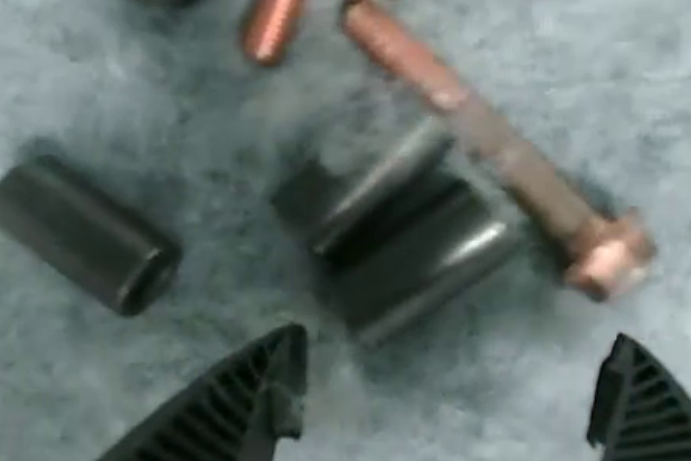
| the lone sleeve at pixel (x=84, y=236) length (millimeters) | 37 |
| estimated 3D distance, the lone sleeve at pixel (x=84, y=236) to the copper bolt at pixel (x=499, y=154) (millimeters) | 82 |
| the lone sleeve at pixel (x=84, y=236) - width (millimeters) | 18 |
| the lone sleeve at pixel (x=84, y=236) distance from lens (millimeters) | 134 |
